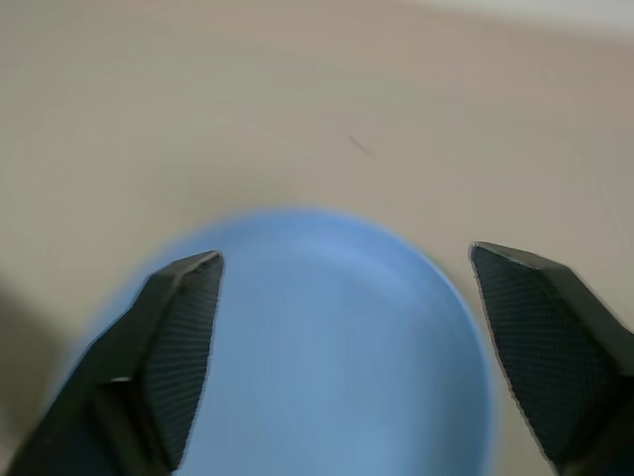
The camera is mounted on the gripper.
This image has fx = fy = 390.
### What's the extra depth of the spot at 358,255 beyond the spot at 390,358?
roughly 3.8 centimetres

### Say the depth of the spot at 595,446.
roughly 6.2 centimetres

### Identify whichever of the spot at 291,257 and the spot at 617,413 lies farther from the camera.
the spot at 291,257

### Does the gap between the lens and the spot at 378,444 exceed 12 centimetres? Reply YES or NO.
YES

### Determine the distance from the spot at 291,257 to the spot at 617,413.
roughly 19.1 centimetres

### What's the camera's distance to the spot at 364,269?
roughly 23.2 centimetres

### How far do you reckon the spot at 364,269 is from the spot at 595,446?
roughly 17.1 centimetres

